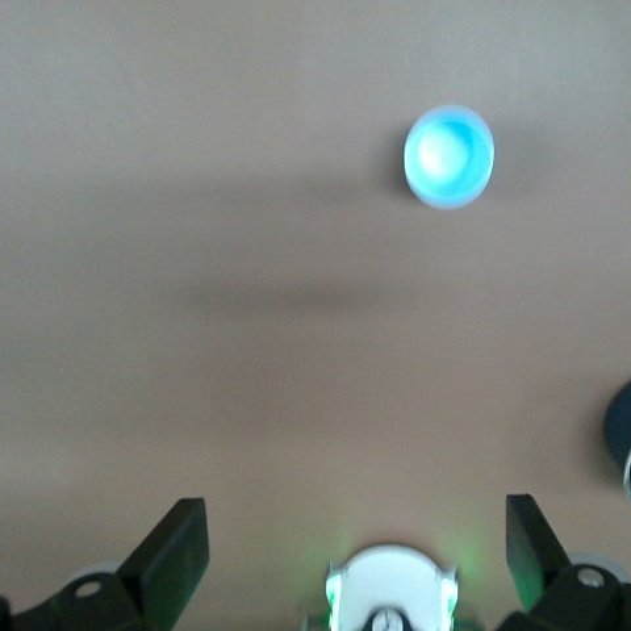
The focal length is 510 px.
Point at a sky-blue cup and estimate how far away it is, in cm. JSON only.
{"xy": [448, 150], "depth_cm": 48.9}
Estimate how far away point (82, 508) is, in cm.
71.3
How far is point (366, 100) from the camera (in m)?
0.494
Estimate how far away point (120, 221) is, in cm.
55.1
